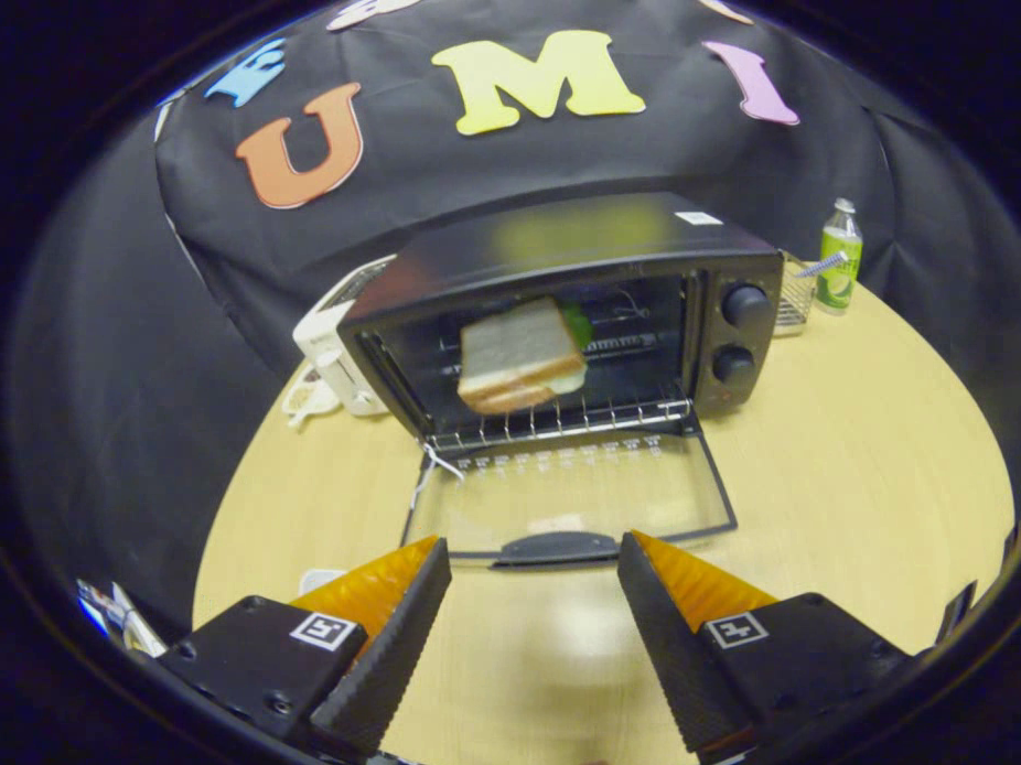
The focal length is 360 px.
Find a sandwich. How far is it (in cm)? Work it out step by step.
Location: (519, 355)
Endpoints: (459, 382), (576, 337)
Size in pixels = √((576 - 459)² + (382 - 337)²) = 125 px
Physical size ≈ 10.2 cm
Distance from the camera = focal length · physical size / size in pixels = 360 · 10.2 / 125 = 29.4 cm
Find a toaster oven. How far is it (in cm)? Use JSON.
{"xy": [557, 236], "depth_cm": 25.2}
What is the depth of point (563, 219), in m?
0.290
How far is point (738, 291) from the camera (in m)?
0.207
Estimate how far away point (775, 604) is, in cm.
6.6
